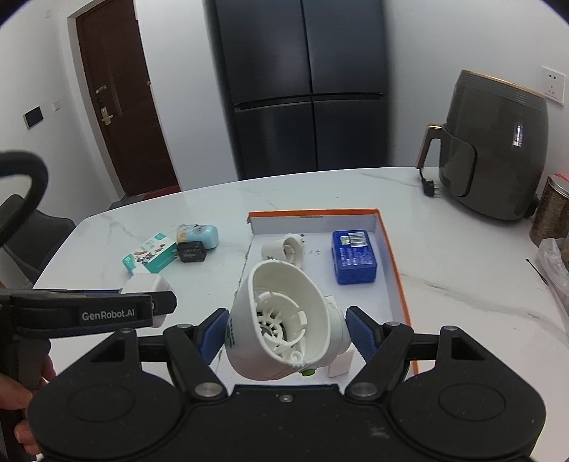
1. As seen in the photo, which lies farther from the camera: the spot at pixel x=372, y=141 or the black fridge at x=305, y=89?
The spot at pixel x=372, y=141
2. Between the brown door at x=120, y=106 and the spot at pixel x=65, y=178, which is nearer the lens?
The spot at pixel x=65, y=178
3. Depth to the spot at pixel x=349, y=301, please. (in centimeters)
35.8 cm
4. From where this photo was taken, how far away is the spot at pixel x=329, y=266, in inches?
16.3 in
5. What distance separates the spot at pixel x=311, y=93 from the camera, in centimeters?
119.2 cm
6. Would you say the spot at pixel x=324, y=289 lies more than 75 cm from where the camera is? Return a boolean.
False
